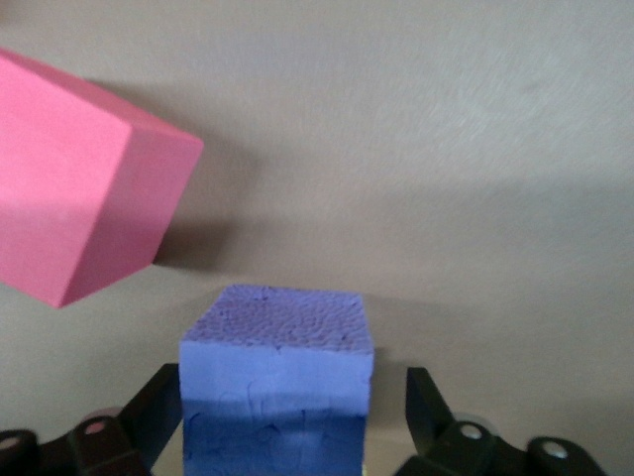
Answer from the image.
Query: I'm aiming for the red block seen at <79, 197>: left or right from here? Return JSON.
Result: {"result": "left"}
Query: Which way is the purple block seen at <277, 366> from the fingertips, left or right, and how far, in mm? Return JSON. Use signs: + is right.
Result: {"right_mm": -2}
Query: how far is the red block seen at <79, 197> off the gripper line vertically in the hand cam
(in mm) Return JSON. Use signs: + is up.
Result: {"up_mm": 79}
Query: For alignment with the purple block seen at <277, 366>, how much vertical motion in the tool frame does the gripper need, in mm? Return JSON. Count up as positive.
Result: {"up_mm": 30}
